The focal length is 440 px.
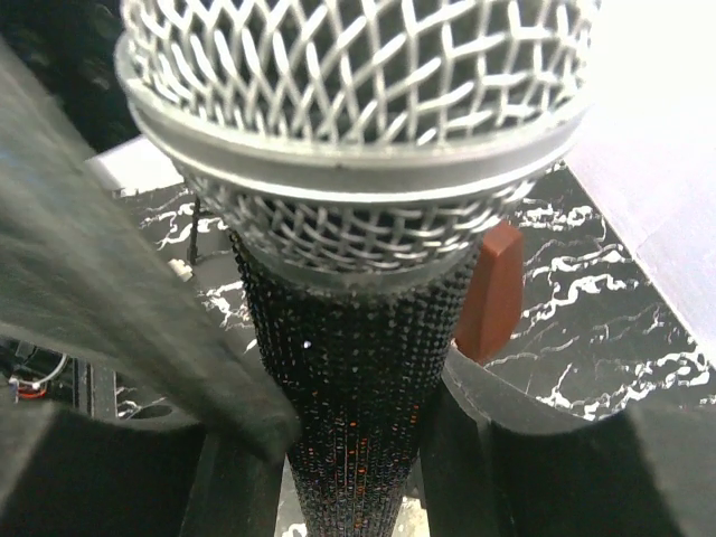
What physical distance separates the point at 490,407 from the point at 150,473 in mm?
61

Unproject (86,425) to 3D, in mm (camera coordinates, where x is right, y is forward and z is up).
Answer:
(-21, 33, -12)

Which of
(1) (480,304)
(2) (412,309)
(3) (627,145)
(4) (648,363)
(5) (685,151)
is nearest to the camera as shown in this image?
(2) (412,309)

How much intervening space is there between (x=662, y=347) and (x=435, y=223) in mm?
611

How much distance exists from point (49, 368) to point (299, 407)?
0.610 m

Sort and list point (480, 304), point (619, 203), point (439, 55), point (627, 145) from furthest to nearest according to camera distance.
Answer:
point (619, 203)
point (627, 145)
point (480, 304)
point (439, 55)

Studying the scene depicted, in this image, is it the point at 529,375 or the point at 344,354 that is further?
the point at 529,375

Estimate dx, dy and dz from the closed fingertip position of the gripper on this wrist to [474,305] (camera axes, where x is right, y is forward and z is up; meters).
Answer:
(0.120, 0.299, -0.014)

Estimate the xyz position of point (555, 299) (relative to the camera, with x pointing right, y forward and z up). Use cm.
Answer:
(25.9, 57.4, -3.5)

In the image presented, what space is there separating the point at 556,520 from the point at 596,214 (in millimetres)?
698

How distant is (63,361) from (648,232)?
2.544ft

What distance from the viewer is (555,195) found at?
2.147 ft

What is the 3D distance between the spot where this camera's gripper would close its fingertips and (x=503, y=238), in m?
0.279

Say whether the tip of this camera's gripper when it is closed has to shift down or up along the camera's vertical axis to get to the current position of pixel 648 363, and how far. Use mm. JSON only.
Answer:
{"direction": "down", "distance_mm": 90}

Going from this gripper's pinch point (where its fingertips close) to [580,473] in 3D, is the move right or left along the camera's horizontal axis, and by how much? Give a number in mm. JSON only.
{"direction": "right", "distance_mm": 18}

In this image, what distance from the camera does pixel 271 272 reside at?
0.067m

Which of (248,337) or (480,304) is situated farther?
(248,337)

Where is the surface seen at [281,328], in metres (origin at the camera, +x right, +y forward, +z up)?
(-0.013, 0.075, -0.009)

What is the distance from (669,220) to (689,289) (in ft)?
0.285

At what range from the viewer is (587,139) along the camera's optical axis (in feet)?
2.053

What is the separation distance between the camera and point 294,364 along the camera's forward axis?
80 mm

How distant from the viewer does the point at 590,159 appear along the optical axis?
632 mm

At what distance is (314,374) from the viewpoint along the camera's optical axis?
0.080 meters

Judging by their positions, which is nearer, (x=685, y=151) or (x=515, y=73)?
(x=515, y=73)

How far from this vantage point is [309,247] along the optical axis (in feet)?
0.193

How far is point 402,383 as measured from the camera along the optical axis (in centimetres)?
8.3

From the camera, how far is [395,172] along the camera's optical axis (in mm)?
49
